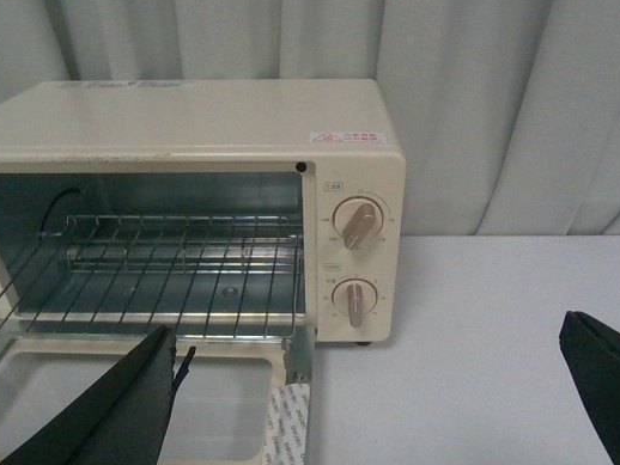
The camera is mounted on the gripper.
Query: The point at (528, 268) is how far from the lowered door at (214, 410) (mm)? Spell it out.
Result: Three hundred eighty-two millimetres.
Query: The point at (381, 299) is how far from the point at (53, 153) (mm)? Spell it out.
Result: Two hundred sixty-eight millimetres.
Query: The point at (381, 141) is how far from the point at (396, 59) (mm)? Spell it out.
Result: One hundred seventy-three millimetres.
